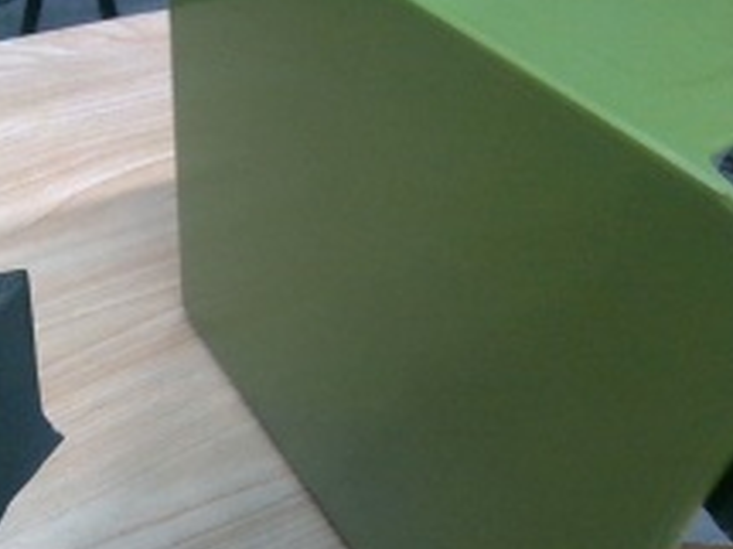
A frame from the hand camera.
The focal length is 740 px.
Operator: I need to know which of the spot at x=182, y=46 and the spot at x=663, y=332 is farther from the camera.
Robot: spot at x=182, y=46
Operator: Give the 3D distance separating the spot at x=663, y=332 and the spot at x=138, y=90. Measure in centimetres.
Robot: 28
Operator: how far away is the spot at x=1, y=312 from the camera in this shot
Measure in centimetres.
Robot: 8
Operator: The spot at x=209, y=56 — depth (centimetres)?
Robot: 15
Operator: Could you estimate how far the spot at x=138, y=90 is from the camera (centimetres)?
Robot: 31
